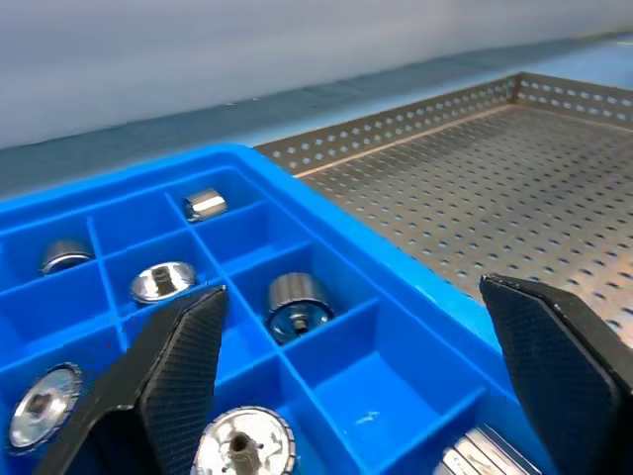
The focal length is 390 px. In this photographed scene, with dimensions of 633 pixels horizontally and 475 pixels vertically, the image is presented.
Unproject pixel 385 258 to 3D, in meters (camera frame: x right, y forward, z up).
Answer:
(0.029, 0.163, -0.008)

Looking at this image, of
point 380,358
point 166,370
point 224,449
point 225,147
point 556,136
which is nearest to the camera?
point 166,370

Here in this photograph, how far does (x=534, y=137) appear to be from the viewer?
0.408 metres

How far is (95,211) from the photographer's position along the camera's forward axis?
219 mm

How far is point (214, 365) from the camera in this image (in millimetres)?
92

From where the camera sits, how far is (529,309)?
0.268 ft

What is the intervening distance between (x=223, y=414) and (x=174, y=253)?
0.098 m

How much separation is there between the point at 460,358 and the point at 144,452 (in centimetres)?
10.4

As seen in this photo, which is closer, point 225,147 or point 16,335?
point 16,335

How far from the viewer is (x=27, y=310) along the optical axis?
0.612ft

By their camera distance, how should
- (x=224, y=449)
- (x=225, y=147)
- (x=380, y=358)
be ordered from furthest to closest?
(x=225, y=147) > (x=380, y=358) > (x=224, y=449)

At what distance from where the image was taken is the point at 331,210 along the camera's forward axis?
198mm

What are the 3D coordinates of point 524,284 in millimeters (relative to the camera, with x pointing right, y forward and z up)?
(48, 89, -10)

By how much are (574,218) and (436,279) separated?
20.3cm

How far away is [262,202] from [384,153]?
0.202 metres

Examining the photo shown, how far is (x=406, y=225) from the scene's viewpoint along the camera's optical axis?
0.951 feet

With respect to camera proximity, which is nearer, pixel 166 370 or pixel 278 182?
pixel 166 370

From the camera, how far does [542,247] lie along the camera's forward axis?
0.857 feet

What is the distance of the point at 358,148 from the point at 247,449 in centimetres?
32.0

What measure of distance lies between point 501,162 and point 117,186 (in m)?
0.322

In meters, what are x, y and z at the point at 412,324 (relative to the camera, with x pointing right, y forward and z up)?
(0.038, 0.153, -0.033)

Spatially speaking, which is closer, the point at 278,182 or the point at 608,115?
the point at 278,182

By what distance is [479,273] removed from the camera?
9.62 inches
